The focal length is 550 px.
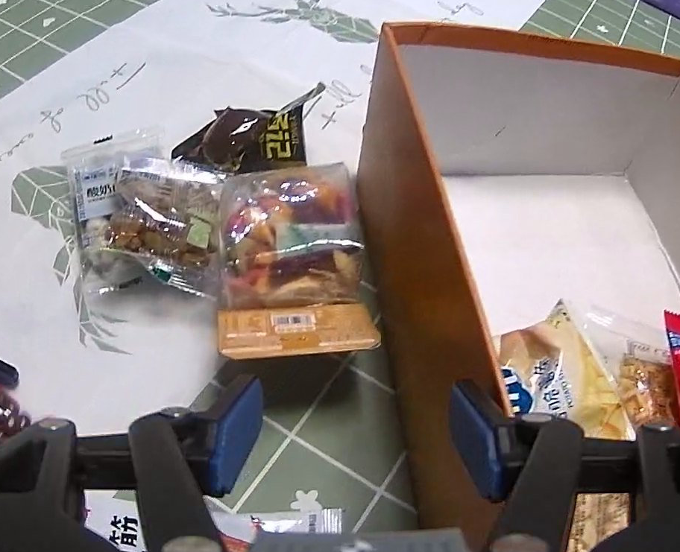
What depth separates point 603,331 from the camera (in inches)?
10.88

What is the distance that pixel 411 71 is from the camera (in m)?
0.287

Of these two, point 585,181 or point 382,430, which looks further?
point 585,181

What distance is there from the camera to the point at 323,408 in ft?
0.878

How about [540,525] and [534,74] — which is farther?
[534,74]

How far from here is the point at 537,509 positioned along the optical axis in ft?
0.214

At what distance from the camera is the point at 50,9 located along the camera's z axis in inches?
17.97

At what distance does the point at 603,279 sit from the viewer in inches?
12.85

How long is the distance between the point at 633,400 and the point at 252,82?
337 mm

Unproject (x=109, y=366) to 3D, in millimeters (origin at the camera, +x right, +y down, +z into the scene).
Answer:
(-118, 47, 267)

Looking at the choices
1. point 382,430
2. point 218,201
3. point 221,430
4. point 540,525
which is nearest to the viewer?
point 540,525

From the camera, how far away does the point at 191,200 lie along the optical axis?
0.282 meters

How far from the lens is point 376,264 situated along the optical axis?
304 millimetres

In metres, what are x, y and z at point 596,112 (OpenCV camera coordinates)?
(0.167, -0.105, 0.326)

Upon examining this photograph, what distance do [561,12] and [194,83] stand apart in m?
0.409

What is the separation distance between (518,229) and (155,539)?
32.0cm

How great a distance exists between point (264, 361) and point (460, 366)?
125mm

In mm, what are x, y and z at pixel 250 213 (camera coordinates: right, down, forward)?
(-43, -30, 263)

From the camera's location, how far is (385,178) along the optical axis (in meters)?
0.272

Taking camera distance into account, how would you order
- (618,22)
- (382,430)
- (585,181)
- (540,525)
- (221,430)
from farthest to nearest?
(618,22), (585,181), (382,430), (221,430), (540,525)

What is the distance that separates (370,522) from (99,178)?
0.798 ft

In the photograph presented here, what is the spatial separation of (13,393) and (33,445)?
0.690 ft

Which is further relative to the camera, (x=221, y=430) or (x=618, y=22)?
(x=618, y=22)
